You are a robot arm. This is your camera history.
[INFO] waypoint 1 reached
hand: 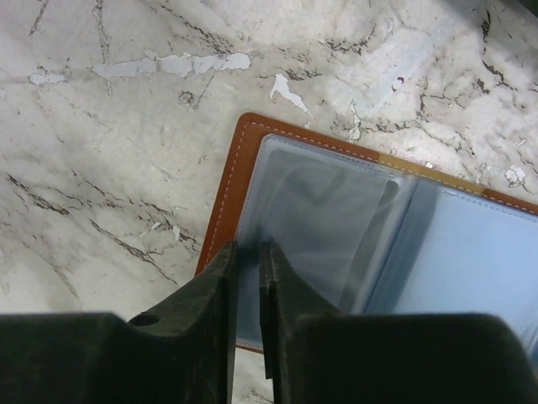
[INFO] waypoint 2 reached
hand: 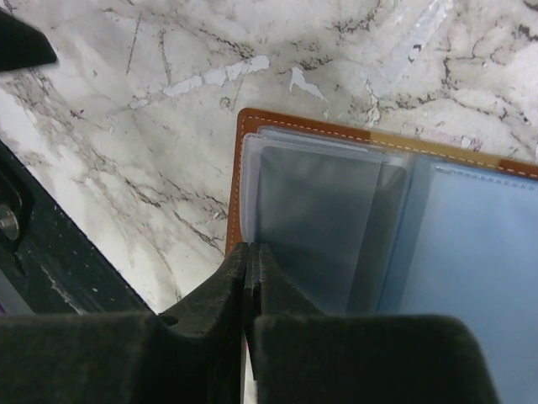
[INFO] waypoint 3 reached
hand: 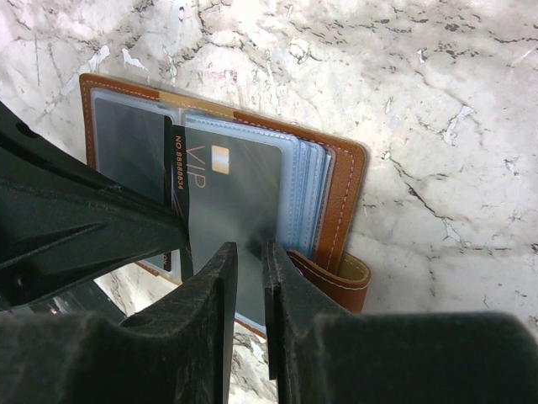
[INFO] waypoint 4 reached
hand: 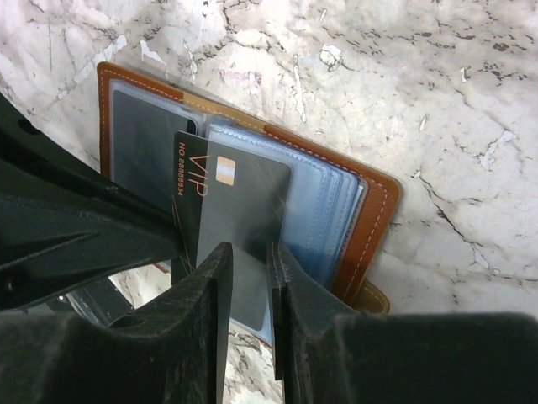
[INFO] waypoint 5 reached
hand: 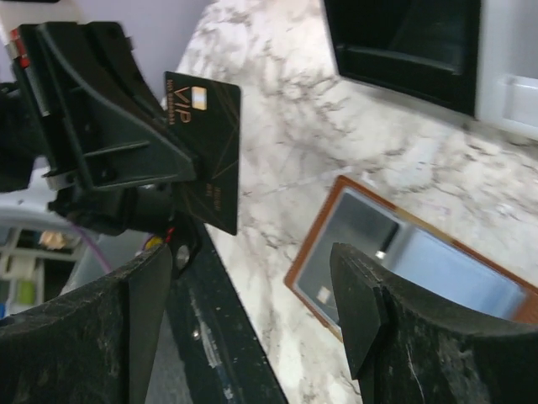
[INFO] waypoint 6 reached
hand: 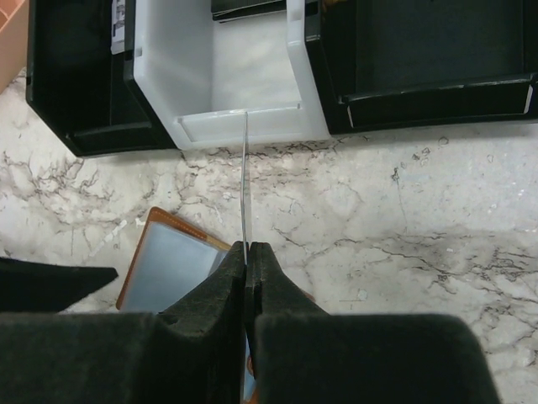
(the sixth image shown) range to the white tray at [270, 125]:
0.24 meters
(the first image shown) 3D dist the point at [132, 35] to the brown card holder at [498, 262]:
0.18 meters
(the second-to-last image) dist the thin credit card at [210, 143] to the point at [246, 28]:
0.35 meters
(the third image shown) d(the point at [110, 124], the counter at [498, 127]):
0.17 meters
